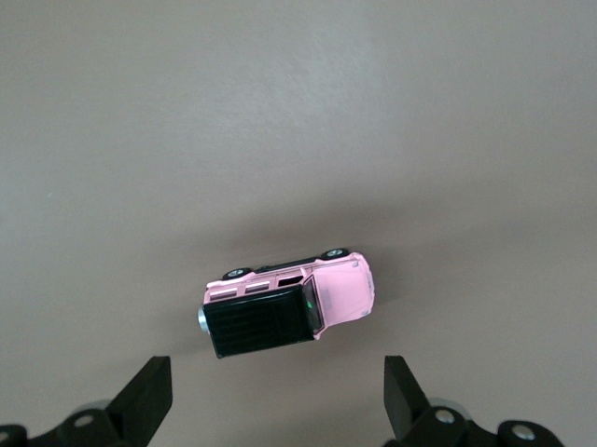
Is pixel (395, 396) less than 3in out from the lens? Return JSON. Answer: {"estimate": false}
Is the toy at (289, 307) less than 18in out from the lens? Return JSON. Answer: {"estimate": true}
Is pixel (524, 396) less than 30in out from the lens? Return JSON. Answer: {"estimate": true}
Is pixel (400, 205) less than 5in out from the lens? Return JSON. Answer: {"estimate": false}
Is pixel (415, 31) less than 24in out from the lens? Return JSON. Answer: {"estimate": true}
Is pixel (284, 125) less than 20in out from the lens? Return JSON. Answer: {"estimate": true}
